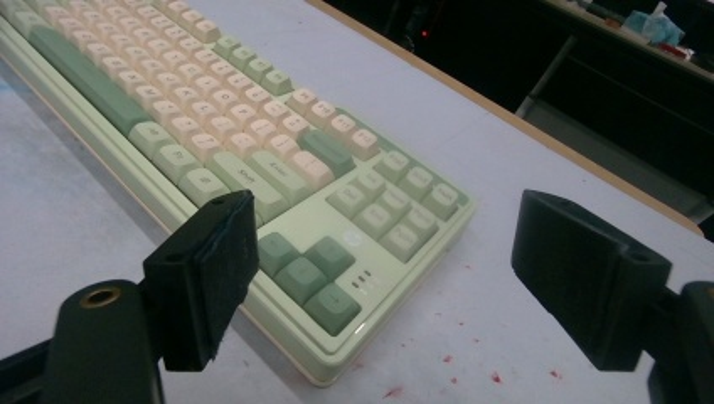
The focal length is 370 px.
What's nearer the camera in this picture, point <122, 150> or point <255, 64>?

point <122, 150>

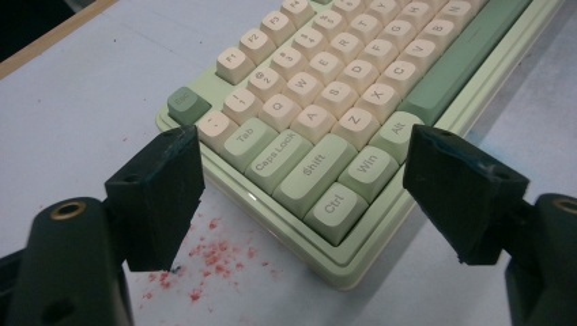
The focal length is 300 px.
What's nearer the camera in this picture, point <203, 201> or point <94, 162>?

point <203, 201>

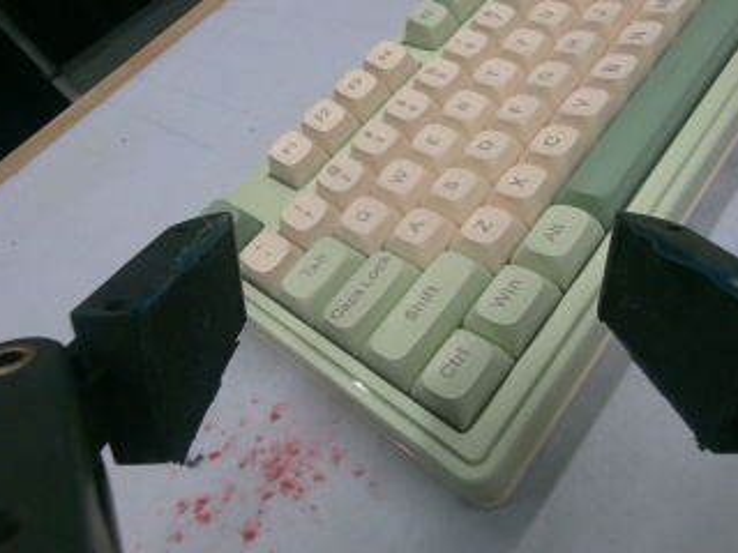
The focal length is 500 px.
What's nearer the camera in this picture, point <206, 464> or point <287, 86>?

point <206, 464>

